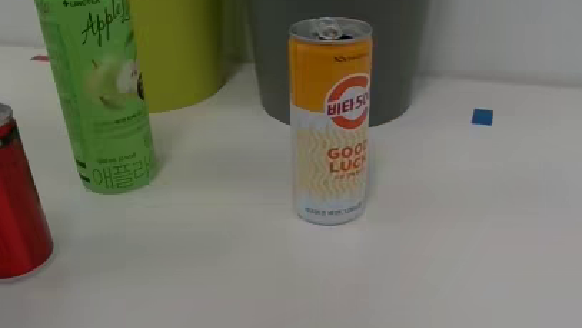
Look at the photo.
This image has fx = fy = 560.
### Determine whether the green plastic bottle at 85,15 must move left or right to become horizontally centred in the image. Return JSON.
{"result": "right"}

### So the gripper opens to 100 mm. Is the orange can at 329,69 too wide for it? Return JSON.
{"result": false}

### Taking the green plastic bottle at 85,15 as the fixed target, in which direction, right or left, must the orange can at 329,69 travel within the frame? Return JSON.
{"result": "left"}

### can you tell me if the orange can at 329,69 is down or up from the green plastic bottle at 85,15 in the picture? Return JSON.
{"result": "down"}

